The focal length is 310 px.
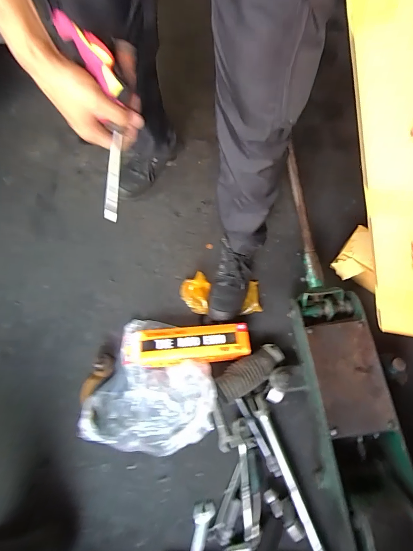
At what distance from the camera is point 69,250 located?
96.7 cm

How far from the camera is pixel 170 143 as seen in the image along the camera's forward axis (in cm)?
95.0

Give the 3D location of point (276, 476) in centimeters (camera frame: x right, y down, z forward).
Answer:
(16.1, 46.2, 72.4)

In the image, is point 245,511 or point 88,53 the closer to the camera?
point 88,53

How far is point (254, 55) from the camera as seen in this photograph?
1.382 feet

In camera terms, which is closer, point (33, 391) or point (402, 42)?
point (402, 42)

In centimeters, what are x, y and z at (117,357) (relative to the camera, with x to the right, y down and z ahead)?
(-23.0, 21.4, 81.6)

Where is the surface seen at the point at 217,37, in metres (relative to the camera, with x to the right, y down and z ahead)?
(0.016, -0.342, 0.453)

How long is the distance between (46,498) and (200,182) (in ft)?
3.105

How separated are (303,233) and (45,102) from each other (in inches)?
43.63

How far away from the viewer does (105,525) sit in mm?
689

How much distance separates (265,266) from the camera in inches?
37.64

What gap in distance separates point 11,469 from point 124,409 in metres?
0.274

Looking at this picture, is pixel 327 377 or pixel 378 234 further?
pixel 327 377

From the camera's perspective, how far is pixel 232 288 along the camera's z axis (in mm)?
852

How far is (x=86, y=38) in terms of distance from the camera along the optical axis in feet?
1.223

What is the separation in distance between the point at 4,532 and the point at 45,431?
19.4 cm

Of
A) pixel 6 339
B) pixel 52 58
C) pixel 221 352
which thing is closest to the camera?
pixel 52 58

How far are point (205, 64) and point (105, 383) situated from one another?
122.6 centimetres

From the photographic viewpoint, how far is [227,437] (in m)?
0.762

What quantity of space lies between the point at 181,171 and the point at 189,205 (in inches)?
4.99

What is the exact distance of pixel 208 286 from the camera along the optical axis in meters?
0.889

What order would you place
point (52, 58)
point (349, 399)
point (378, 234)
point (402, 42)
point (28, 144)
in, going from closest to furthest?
point (52, 58) < point (402, 42) < point (378, 234) < point (349, 399) < point (28, 144)
